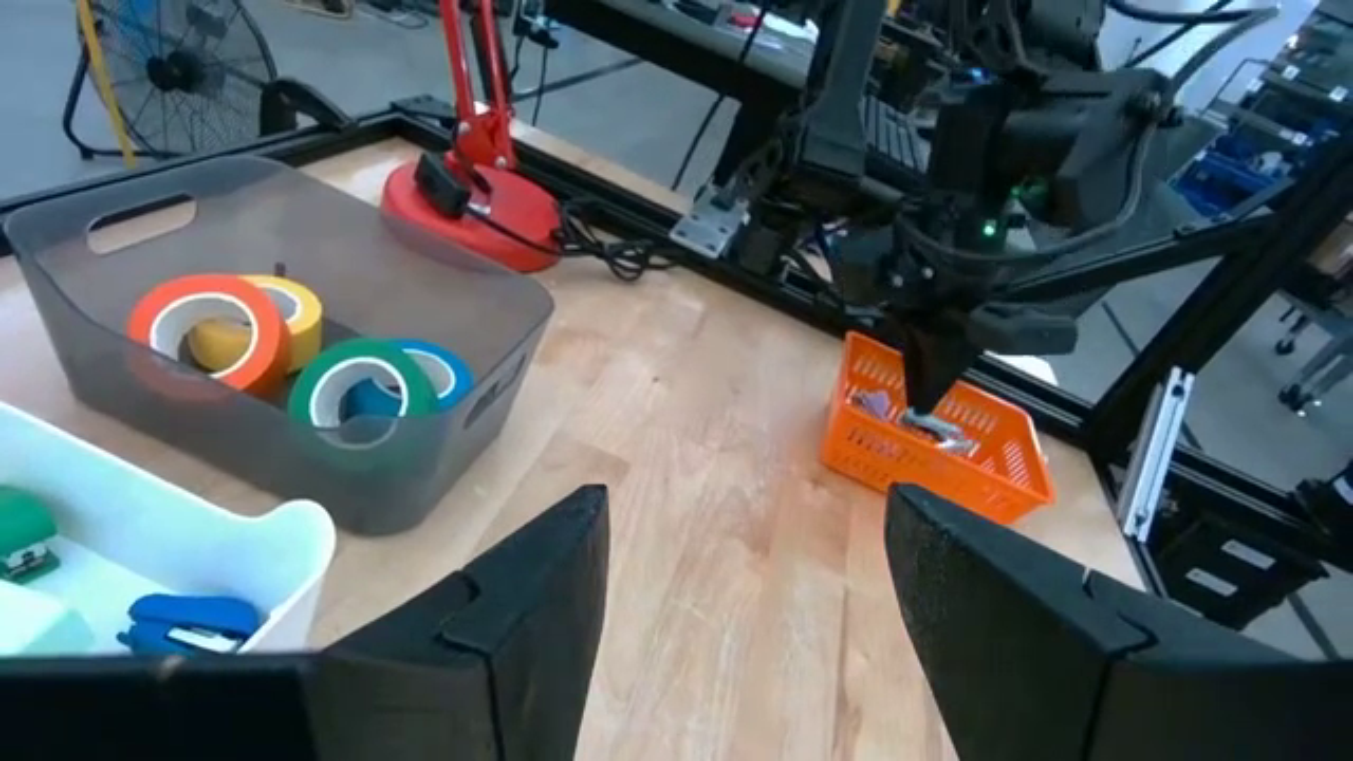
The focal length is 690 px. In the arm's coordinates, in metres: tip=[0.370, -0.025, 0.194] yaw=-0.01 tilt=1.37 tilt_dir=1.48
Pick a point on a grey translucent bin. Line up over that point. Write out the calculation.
Grey translucent bin: at (104, 368)
Where the gripper would land: below the picture
Offset right in the picture ~ -0.212 m
Offset up in the picture ~ 0.162 m
Picture right, in the arm's axes = (cos(yaw), sin(yaw)) = (cos(-0.01), sin(-0.01)) = (1.000, -0.010)
Picture up, in the arm's axes = (-sin(yaw), cos(yaw)) = (0.010, 1.000)
Move = offset right * picture right + offset up * picture up = -0.212 * (1.000, -0.010) + 0.162 * (0.010, 1.000) = (-0.210, 0.164) m
Goal = tip + move = (0.370, -0.025) + (-0.210, 0.164) = (0.160, 0.139) m
Length of the move = sqrt((-0.210)**2 + 0.164**2) = 0.266 m
Lined up before the move (within 0.02 m)? 0.266 >= 0.02, so no
